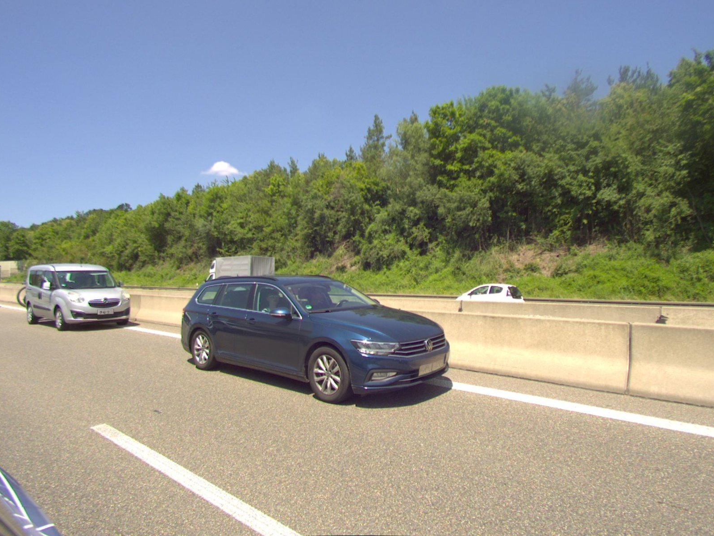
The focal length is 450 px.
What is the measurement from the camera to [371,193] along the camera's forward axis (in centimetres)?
4664

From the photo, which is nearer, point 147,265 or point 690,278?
point 690,278

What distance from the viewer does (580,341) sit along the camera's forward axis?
569 centimetres

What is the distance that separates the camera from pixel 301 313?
5546 mm

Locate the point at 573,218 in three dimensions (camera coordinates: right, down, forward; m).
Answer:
(16.01, -3.55, 32.78)

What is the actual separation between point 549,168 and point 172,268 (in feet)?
199

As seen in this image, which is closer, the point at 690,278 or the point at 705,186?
the point at 690,278

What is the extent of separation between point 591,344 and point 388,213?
40465mm

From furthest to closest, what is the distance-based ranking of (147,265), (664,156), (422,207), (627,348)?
(147,265), (422,207), (664,156), (627,348)

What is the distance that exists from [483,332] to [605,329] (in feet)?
5.36

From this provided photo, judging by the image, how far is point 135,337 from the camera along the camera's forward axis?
1104 centimetres

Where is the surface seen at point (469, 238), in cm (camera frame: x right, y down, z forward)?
(974, -247, 3838)

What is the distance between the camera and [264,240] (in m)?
58.3

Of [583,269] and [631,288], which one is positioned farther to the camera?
[583,269]

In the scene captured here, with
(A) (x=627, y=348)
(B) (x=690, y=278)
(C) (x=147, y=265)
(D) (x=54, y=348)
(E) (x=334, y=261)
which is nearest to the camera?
(A) (x=627, y=348)

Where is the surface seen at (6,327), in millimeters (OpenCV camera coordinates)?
(-10618, 1758, 13610)

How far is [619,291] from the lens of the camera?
27.2 m

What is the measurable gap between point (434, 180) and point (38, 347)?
127 ft

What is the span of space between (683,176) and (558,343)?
29559 millimetres

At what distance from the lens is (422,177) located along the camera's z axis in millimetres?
44227

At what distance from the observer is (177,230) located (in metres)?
74.9

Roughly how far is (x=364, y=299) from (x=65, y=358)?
5812mm

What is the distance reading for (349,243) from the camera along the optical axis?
5287cm
